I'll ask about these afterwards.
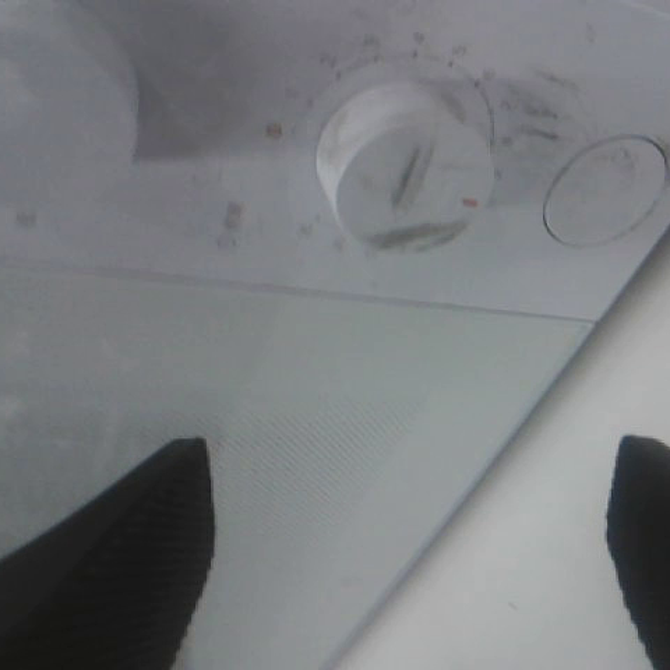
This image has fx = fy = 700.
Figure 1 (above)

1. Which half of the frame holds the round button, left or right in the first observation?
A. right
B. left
A
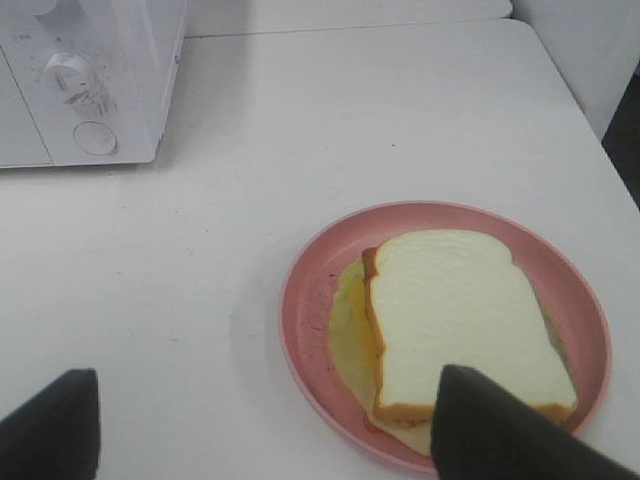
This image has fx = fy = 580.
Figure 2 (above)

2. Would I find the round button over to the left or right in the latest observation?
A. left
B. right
A
